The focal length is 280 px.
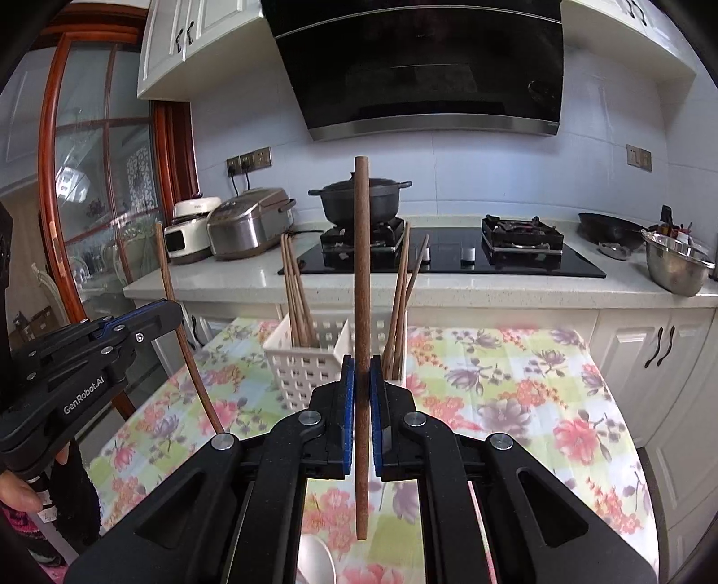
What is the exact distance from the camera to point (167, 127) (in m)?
0.99

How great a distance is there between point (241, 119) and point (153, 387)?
178.1 cm

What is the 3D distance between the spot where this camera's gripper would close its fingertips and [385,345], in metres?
0.22

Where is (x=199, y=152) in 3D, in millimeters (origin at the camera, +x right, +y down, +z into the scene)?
(-846, -755, 1124)

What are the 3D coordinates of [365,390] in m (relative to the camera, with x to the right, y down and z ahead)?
(0.002, 0.038, 0.109)

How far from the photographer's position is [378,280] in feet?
1.83

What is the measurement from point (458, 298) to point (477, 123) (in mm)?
667

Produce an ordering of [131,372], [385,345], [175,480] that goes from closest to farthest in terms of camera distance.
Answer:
[175,480] → [385,345] → [131,372]

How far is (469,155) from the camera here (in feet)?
2.86

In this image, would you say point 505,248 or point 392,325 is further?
point 505,248

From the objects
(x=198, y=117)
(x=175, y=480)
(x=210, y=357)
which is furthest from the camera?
(x=198, y=117)

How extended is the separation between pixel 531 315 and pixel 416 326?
0.794 feet

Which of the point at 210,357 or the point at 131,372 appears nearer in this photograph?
the point at 210,357

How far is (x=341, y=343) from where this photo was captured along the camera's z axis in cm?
30.6

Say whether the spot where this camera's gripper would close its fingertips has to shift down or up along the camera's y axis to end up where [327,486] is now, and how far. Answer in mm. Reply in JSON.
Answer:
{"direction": "down", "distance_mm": 181}

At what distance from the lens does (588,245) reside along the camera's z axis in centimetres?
65.3

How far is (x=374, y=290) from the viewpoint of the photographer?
1.730 feet

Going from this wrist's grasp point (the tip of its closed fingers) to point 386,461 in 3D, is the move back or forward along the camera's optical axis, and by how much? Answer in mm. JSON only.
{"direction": "back", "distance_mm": 63}

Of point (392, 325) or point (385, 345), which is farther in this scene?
point (385, 345)

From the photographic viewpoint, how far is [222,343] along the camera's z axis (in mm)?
578

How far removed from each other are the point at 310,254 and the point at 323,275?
19.1 centimetres

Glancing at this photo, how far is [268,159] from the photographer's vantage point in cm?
106.2

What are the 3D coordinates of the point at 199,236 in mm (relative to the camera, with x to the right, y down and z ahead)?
(-631, -238, 936)

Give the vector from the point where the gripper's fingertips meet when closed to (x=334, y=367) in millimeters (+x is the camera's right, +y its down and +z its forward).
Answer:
(-28, 34, 142)

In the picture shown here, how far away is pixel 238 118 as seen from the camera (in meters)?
1.00

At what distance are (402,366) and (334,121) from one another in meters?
0.88

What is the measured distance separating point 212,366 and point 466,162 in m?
1.02
